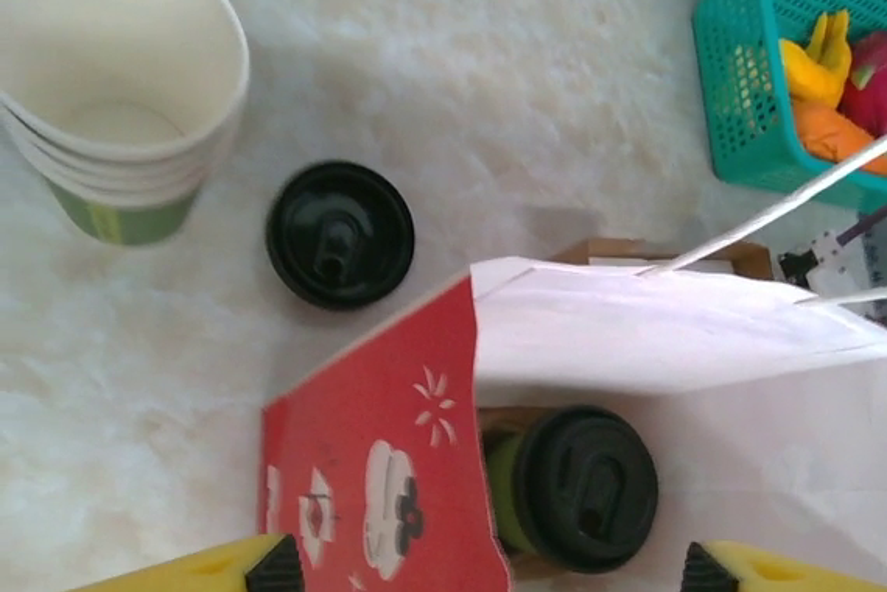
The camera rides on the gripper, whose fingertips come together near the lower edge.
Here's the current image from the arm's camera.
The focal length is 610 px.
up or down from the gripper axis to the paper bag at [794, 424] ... down
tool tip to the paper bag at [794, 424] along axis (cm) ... 17.2
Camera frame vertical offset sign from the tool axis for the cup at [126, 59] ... up
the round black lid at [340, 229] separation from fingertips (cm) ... 32.3
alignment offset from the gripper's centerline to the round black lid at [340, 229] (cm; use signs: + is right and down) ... -9.6, 3.2
